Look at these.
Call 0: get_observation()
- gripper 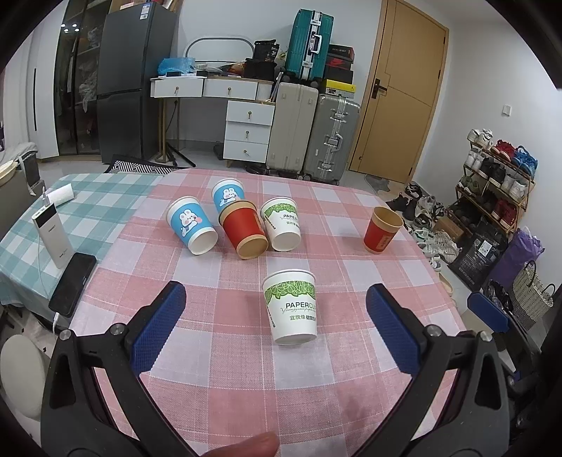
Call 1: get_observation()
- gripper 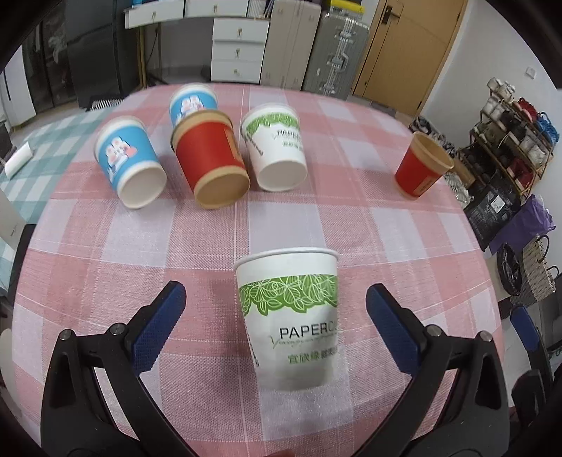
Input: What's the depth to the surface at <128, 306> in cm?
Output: about 14.2 cm
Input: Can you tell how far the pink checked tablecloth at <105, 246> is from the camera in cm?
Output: about 16.5 cm
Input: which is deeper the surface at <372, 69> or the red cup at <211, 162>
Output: the surface at <372, 69>
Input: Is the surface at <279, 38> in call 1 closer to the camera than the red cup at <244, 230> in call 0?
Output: no
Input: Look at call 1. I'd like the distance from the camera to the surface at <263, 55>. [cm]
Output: about 112.6 cm
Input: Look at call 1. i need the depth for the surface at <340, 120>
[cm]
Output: about 38.2 cm
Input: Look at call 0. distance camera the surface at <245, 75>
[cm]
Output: about 135.7 cm
